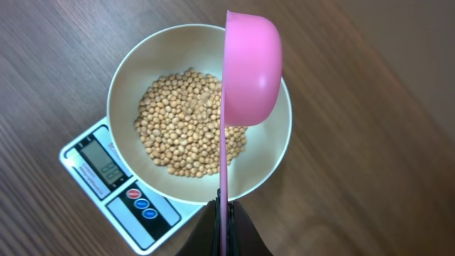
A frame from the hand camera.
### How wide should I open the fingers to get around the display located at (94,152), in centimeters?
I'd estimate 1.9 centimeters.

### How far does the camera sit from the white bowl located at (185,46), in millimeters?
Depth: 241 millimeters.

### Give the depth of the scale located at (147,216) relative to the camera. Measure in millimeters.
About 256 millimeters.

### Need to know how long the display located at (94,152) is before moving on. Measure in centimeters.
I'd put the display located at (94,152) at 5.0 centimeters.

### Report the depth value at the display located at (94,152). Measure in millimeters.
Estimated at 256 millimeters.

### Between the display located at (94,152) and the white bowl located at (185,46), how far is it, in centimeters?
Estimated: 15.5 centimeters.

